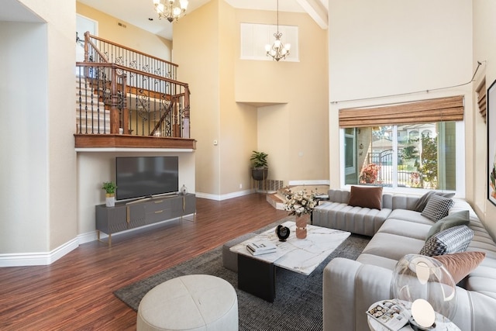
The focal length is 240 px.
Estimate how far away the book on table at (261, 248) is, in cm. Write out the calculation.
Edges: (246, 249), (276, 247)
Physical size ≈ 28.6 cm
Size in the image = √((276 - 246)² + (249 - 247)²) = 30 px
Depth = focal length × physical size / size in the image = 240 × 28.6 / 30 = 228.8 cm
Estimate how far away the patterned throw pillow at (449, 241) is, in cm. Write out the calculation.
Edges: (424, 244), (473, 237)
Physical size ≈ 36.9 cm
Size in the image = √((473 - 424)² + (244 - 237)²) = 49 px
Depth = focal length × physical size / size in the image = 240 × 36.9 / 49 = 180.7 cm
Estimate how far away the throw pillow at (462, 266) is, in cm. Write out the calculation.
Edges: (453, 279), (484, 253)
Physical size ≈ 24.6 cm
Size in the image = √((484 - 453)² + (279 - 253)²) = 40 px
Depth = focal length × physical size / size in the image = 240 × 24.6 / 40 = 147.6 cm
